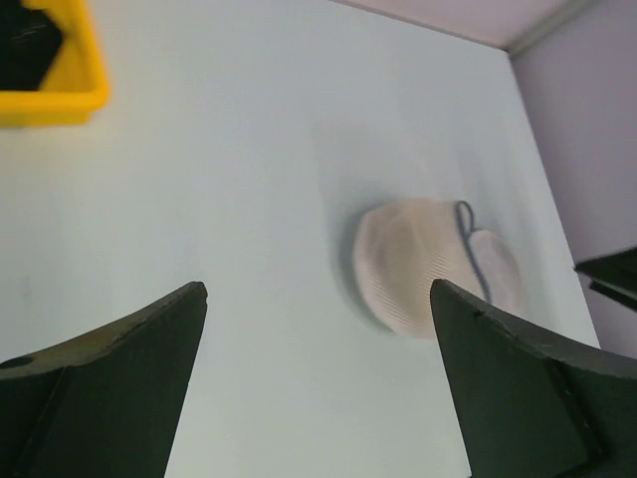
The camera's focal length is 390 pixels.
So how far away from us is the spot at (x=238, y=185) in this picture in mm? Roughly is fine. Number only.
426
So how far away from us is the spot at (x=418, y=67) in this picture in mm? Roughly is fine. Number only.
654
So how far away from us is the spot at (x=214, y=54) in this picture in mm? Roughly is fine. Number only.
453
So how far away from us is the spot at (x=214, y=146) in this picture in mm? Roughly is fine. Number only.
424
So how far away from us is the spot at (x=549, y=326) in this picture in mm? Roughly is fine. Number only.
663
